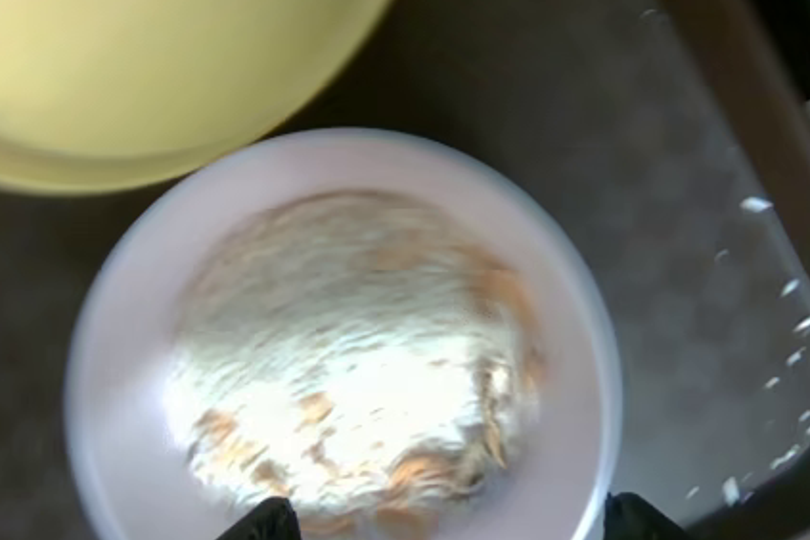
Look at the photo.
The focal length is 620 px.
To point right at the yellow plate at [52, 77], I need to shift 11cm to the left and 5cm up.
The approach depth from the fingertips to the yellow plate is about 11cm.
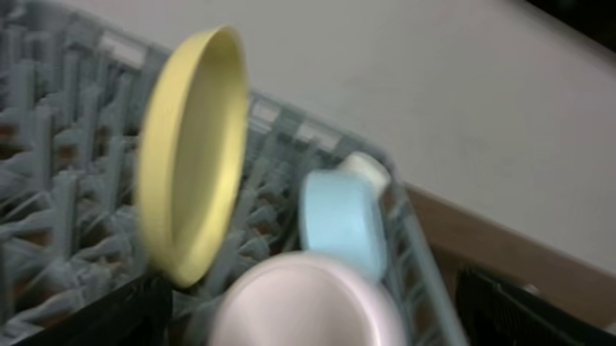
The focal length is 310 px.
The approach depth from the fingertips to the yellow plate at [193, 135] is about 16cm.
